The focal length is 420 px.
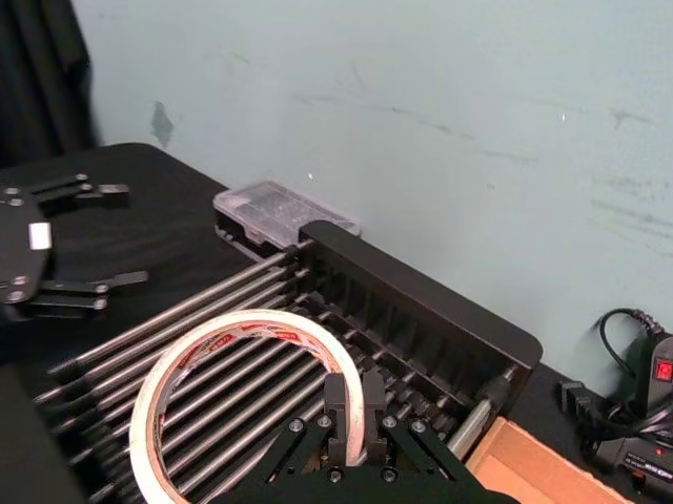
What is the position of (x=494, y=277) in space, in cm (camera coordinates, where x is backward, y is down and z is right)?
(-37.6, 1.8, 14.2)

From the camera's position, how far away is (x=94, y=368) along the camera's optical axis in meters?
0.26

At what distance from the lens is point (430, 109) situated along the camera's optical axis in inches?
13.98

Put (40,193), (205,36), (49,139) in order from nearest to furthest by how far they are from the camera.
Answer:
(40,193) → (205,36) → (49,139)

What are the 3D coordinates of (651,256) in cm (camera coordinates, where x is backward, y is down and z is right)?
(-28.3, -0.1, 21.6)

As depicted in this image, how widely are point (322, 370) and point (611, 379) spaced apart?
0.24 metres

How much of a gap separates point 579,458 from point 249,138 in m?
0.49

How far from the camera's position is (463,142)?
345mm

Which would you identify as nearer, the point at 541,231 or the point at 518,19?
the point at 518,19

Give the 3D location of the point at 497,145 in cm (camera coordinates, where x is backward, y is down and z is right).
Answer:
(-32.6, -8.9, 12.6)

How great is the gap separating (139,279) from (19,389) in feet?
0.27

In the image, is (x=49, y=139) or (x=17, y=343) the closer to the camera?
(x=17, y=343)

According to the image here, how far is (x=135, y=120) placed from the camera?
76.8 centimetres

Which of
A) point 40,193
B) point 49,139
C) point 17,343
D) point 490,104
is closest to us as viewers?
point 40,193

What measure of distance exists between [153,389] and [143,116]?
0.70 m

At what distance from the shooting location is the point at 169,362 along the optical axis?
0.18 m

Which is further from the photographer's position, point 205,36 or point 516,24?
point 205,36

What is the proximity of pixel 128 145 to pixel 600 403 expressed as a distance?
775mm

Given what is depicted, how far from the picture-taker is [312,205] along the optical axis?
0.49 metres

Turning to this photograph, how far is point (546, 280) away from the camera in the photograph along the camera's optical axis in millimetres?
343

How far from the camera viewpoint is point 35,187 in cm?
27.7

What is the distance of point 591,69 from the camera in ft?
0.87

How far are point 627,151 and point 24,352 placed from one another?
1.592 feet
